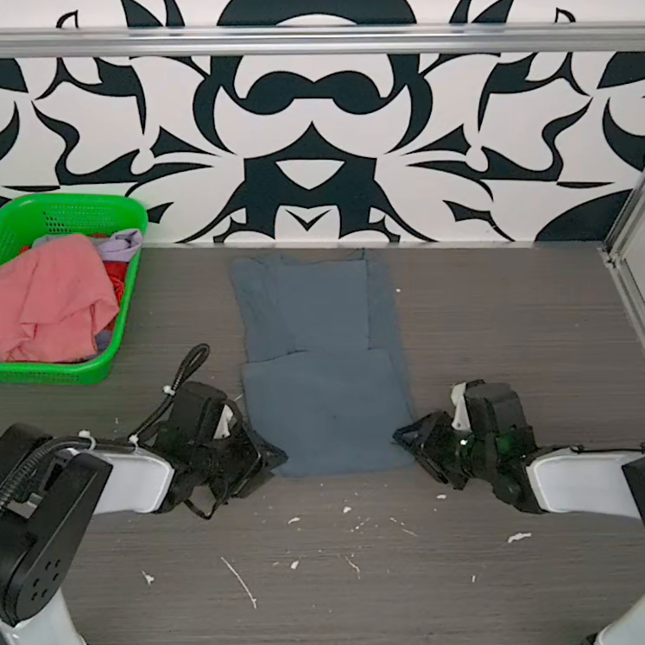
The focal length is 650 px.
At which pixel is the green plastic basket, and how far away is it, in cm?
(22, 219), 117.5 cm
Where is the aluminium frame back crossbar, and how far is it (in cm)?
(540, 31), 97.7 cm
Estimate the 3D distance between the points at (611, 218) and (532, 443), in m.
0.66
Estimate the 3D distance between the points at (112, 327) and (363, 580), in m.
0.51
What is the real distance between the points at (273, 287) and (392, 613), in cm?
55.9
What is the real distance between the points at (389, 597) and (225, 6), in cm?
83.7
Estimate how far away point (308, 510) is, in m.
0.91
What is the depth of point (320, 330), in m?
1.09
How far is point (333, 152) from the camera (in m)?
1.13
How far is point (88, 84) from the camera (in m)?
1.02
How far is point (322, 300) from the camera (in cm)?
114.9
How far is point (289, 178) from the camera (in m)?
1.17
